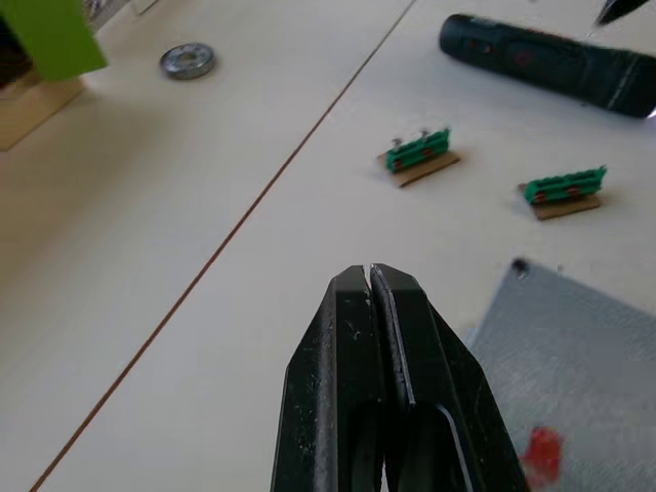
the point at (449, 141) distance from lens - 28.1 cm
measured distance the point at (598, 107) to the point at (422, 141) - 14.8 cm
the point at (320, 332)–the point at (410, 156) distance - 21.4 cm
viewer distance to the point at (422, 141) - 26.4 cm
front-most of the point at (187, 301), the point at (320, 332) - the point at (320, 332)
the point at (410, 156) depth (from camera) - 26.5 cm
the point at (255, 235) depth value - 24.1 cm
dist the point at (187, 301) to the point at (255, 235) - 5.4 cm
